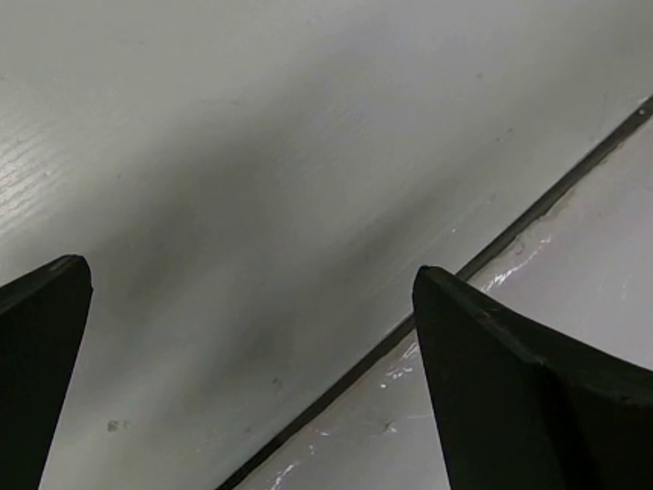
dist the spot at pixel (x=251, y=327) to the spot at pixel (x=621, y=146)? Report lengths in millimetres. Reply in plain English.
The actual distance between the spot at pixel (x=251, y=327) and the spot at pixel (x=621, y=146) is close to 190 millimeters.

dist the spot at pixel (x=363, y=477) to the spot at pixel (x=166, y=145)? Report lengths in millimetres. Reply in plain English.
The actual distance between the spot at pixel (x=363, y=477) and the spot at pixel (x=166, y=145) is close to 150 millimeters.

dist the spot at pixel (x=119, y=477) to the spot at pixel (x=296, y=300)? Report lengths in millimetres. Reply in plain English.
The actual distance between the spot at pixel (x=119, y=477) and the spot at pixel (x=296, y=300) is close to 89 millimeters.

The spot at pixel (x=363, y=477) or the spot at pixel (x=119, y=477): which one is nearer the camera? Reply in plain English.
Of the spot at pixel (x=363, y=477) and the spot at pixel (x=119, y=477), the lower depth value goes to the spot at pixel (x=119, y=477).

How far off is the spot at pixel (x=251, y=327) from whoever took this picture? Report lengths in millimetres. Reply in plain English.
The spot at pixel (x=251, y=327) lies at roughly 225 millimeters from the camera.

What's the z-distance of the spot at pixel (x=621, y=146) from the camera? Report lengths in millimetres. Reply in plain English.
In this image, the depth of the spot at pixel (x=621, y=146) is roughly 284 millimeters.

